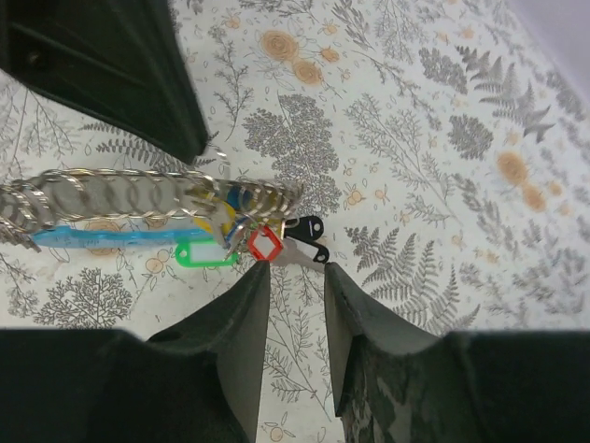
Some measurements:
Which is more close to camera, the spot at pixel x=401, y=135 or the spot at pixel x=9, y=302?
Answer:
spot at pixel x=9, y=302
Does the spot at pixel x=423, y=302 lie beyond 0.2 m of the camera?
Answer:
Yes
Compute the depth of the spot at pixel x=358, y=267 in camera coordinates. (Unit: meters) Number only.
Answer:
0.315
Estimate depth: the spot at pixel x=173, y=427. (Unit: meters) Number only.
Answer:
0.048
Could you check which is nearer to the camera, the spot at pixel x=331, y=394 or the spot at pixel x=64, y=15?
Answer:
spot at pixel x=64, y=15
So how far is the spot at pixel x=9, y=302 from the spot at pixel x=331, y=394, in meters? Number only.
Answer:
0.233
Can you estimate how far the spot at pixel x=173, y=427 is from the spot at pixel x=401, y=135, in meters? Number only.
Answer:
0.373
